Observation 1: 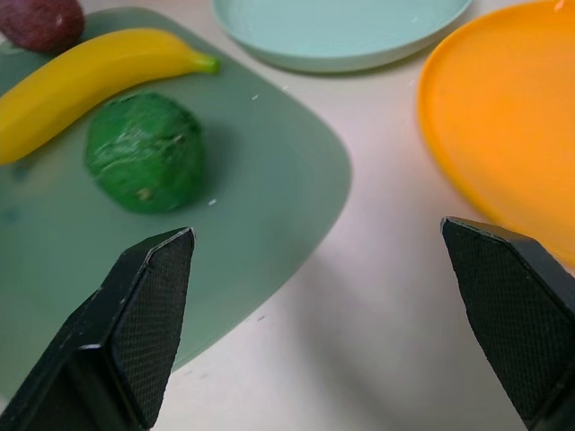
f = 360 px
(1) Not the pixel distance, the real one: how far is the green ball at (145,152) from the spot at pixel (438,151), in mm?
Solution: Roughly 148 mm in a straight line.
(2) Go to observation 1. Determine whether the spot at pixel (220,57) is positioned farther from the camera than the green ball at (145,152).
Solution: yes
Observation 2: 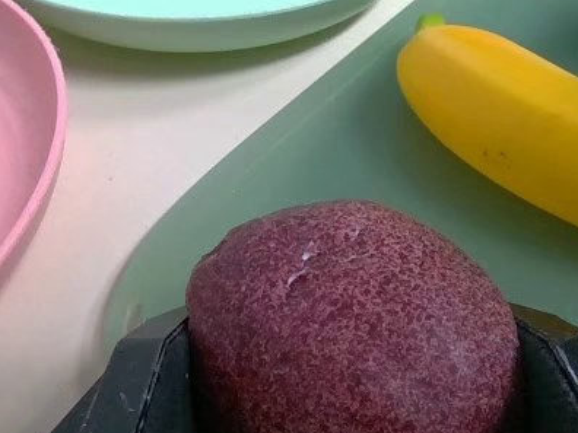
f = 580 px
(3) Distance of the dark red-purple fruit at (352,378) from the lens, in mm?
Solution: That's 73 mm.
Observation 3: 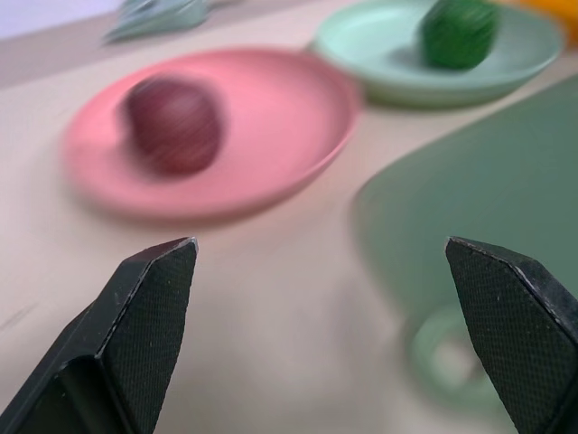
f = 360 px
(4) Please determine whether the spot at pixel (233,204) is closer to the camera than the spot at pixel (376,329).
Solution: no
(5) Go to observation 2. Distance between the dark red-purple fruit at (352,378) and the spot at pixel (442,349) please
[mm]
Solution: ~13 mm
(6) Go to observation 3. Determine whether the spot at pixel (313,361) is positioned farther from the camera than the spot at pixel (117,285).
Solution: yes
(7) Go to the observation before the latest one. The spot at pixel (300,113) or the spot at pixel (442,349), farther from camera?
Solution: The spot at pixel (300,113), it's more distant.
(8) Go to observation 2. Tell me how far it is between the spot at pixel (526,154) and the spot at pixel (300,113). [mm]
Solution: Around 76 mm.
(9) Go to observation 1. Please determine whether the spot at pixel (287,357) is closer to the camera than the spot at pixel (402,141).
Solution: yes
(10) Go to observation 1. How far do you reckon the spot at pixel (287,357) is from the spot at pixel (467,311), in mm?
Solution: I'd say 86 mm.
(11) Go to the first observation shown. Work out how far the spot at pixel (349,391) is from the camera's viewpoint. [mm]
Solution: Looks like 140 mm.
